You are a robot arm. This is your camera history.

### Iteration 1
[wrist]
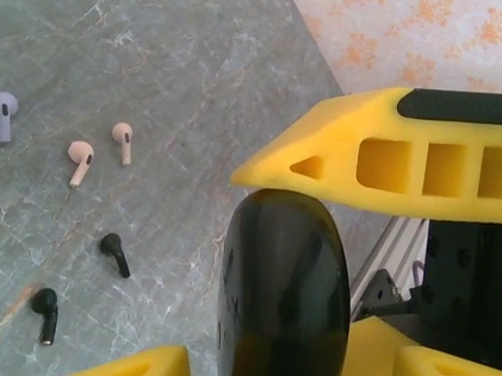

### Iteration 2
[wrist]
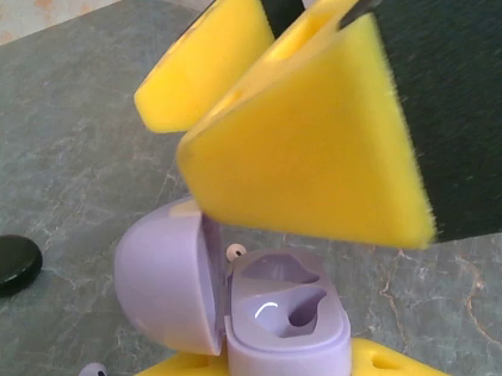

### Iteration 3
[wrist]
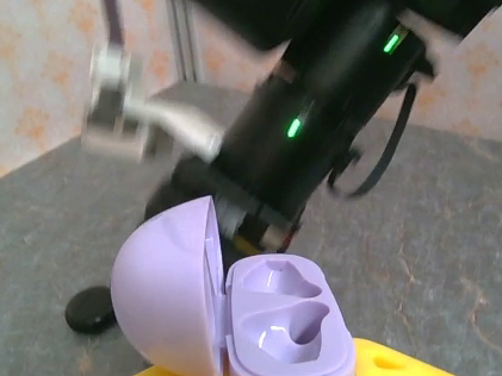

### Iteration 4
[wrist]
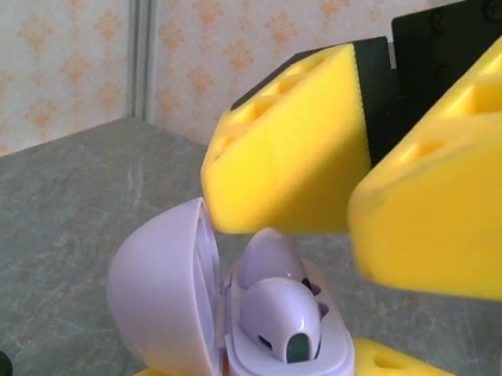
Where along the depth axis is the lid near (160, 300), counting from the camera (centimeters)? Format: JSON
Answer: {"estimate_cm": 6.7}
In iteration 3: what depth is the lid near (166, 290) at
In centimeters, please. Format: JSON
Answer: {"estimate_cm": 6.7}
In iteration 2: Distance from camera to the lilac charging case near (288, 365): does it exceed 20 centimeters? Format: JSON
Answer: {"estimate": false}
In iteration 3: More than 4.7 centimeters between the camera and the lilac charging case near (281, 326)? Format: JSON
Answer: {"estimate": true}
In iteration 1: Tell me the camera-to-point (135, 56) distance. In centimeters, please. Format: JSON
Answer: {"estimate_cm": 41.5}
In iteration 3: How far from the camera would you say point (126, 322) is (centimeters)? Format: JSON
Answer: {"estimate_cm": 6.9}
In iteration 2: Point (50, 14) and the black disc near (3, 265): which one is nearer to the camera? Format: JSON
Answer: {"estimate": "black disc near (3, 265)"}
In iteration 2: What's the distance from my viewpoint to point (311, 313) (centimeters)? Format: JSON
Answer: {"estimate_cm": 8.0}
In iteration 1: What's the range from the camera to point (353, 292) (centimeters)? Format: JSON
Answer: {"estimate_cm": 53.8}
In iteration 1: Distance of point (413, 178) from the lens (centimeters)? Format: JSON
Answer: {"estimate_cm": 9.0}
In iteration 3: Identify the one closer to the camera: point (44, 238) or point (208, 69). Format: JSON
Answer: {"estimate": "point (44, 238)"}
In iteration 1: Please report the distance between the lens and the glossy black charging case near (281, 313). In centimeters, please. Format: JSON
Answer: {"estimate_cm": 7.8}
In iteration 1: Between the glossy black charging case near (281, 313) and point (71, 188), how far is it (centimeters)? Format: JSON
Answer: {"estimate_cm": 28.1}
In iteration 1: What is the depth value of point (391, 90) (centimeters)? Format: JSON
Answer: {"estimate_cm": 8.9}
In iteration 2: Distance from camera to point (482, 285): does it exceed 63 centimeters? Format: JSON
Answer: {"estimate": false}
